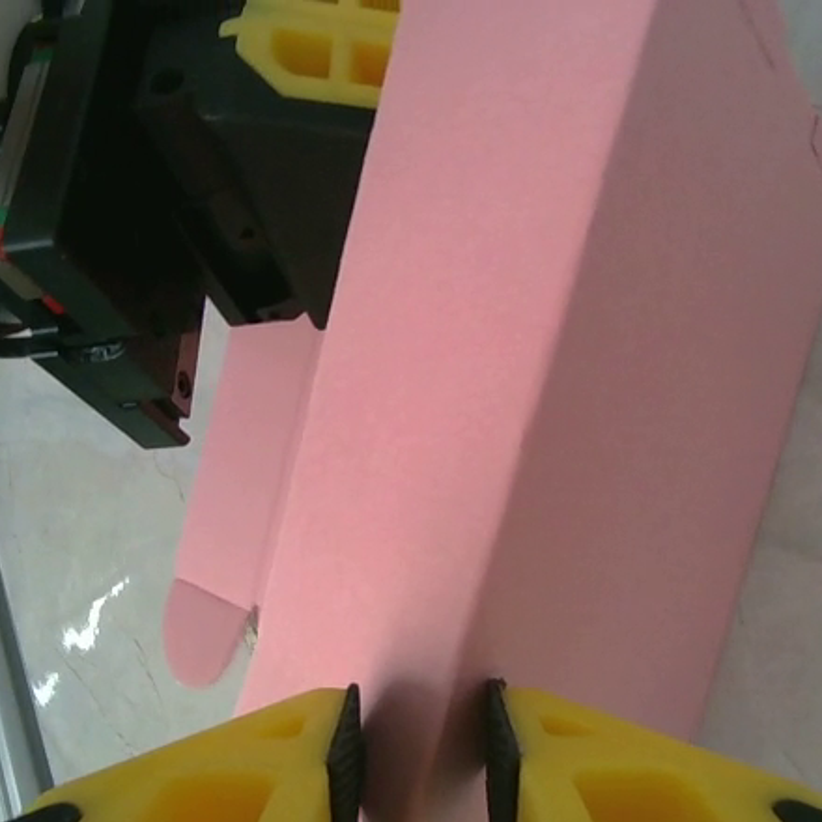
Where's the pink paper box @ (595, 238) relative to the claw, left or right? right
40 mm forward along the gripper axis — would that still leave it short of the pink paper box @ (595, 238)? no
